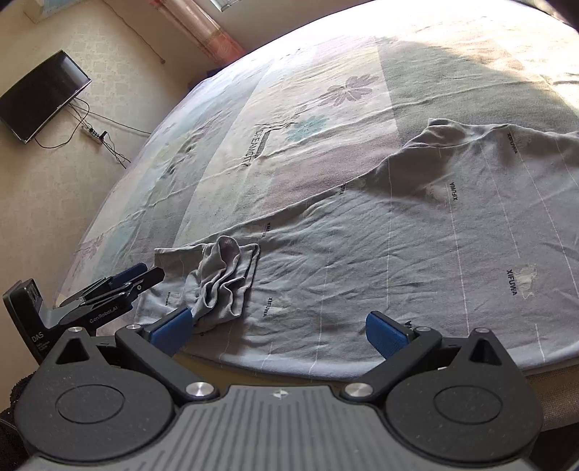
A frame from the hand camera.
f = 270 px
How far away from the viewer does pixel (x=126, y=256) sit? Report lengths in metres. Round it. 0.51 m
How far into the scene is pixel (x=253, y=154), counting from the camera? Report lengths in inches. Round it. 17 in
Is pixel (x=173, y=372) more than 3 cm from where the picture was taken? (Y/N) Y
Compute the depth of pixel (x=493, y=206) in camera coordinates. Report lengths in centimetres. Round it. 16 cm
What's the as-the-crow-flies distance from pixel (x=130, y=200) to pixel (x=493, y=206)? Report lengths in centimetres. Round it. 86 cm
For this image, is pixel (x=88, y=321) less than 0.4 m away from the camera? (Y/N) Y
